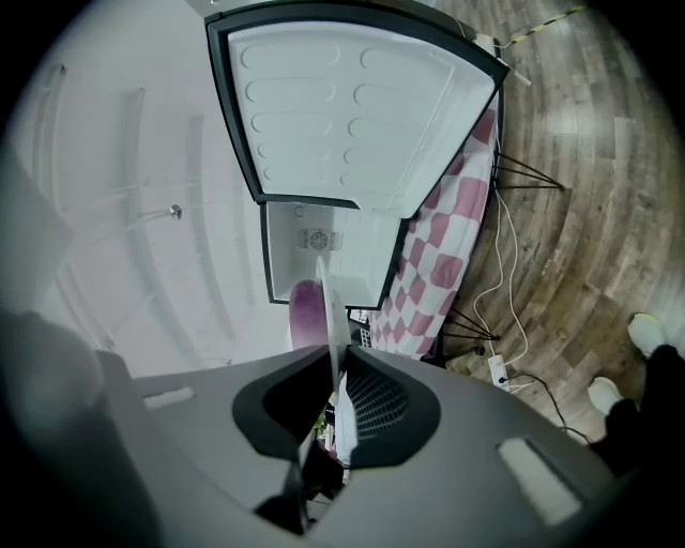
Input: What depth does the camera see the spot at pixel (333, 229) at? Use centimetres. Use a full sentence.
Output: From the viewpoint of this photo, the spot at pixel (333, 229) is 71.9 cm away.
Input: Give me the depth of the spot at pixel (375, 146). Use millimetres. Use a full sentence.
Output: The estimated depth of the spot at pixel (375, 146) from the camera is 275 mm.
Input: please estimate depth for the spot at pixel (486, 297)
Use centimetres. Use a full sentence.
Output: The spot at pixel (486, 297) appears at a camera distance of 87.6 cm.
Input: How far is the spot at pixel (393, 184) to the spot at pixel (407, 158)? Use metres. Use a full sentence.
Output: The 3D distance between the spot at pixel (393, 184) and the spot at pixel (407, 158) comes to 0.069 m.
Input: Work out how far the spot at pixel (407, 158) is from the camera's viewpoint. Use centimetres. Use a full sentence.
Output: From the viewpoint of this photo, the spot at pixel (407, 158) is 28.9 cm away.
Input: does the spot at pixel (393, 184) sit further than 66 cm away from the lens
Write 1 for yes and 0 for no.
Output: 0
